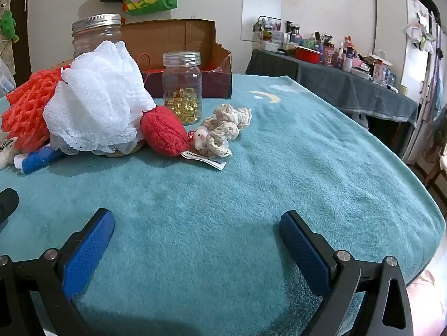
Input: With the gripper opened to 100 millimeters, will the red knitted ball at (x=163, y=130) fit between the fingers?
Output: Yes
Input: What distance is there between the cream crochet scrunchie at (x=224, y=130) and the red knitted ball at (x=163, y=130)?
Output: 46 millimeters
